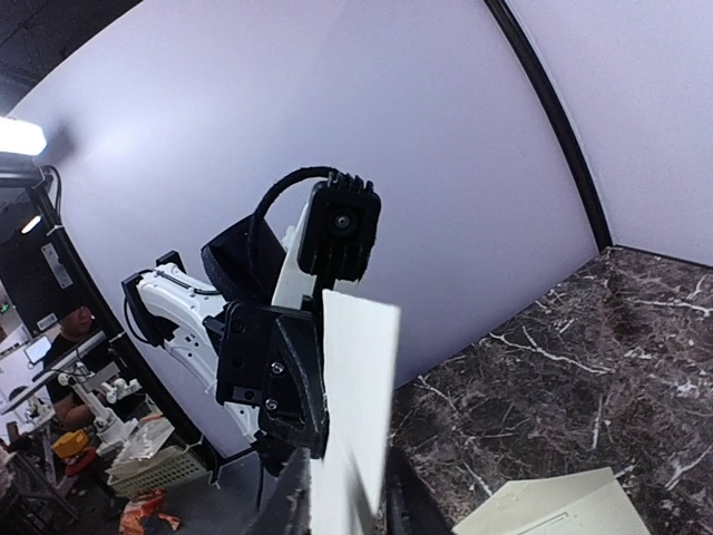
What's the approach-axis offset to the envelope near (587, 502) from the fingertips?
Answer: About 9.8 centimetres.
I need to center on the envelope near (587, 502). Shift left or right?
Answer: Right.
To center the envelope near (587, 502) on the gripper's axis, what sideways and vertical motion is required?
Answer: 25.3 centimetres right; 26.0 centimetres down.
